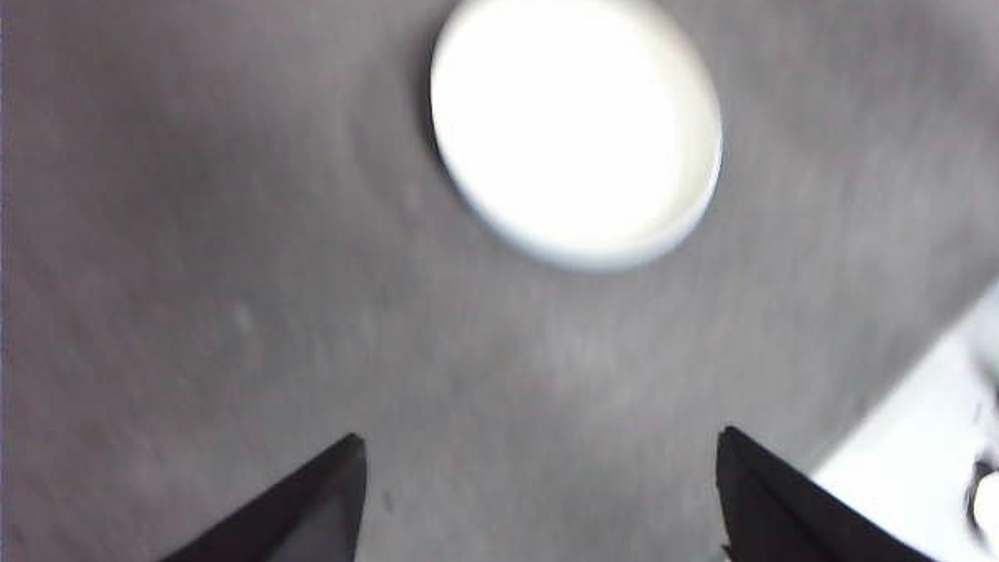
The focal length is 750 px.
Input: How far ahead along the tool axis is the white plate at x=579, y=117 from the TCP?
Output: Still 0.42 m.
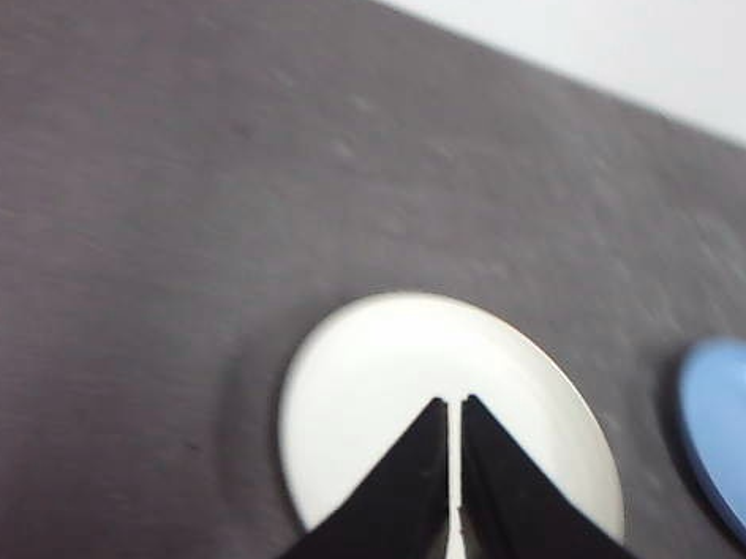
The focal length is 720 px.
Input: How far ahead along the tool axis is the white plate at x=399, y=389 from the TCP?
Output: Still 0.26 m.
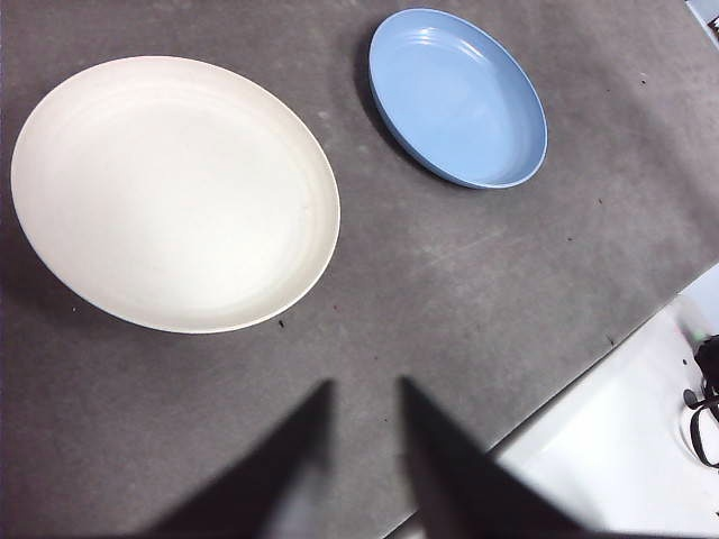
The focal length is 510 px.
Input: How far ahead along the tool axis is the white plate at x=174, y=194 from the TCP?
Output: Still 0.24 m.
